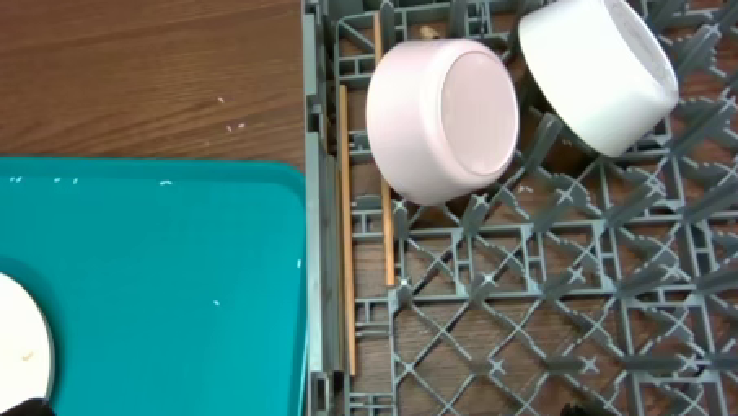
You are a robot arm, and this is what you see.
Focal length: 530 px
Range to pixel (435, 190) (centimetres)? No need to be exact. That's 36 centimetres.
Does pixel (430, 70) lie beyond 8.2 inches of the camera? yes
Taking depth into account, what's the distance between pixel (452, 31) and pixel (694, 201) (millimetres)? Close to 215 millimetres.
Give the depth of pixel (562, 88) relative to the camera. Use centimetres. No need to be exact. Roughly 35 centimetres from the viewpoint.
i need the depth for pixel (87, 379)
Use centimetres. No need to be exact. It's roughly 42 centimetres from the lens.
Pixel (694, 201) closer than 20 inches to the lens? yes
